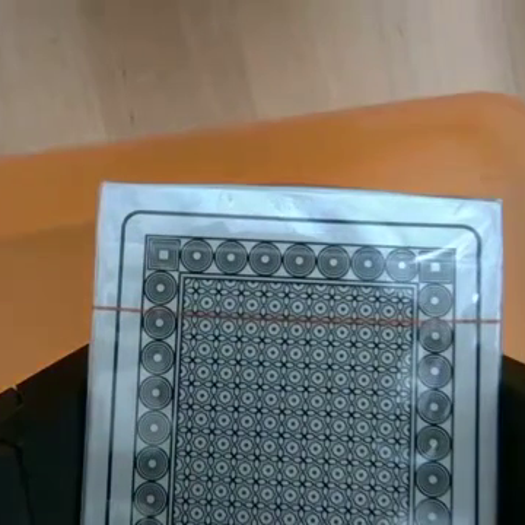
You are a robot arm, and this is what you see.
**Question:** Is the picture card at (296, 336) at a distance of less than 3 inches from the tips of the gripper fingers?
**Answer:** Yes

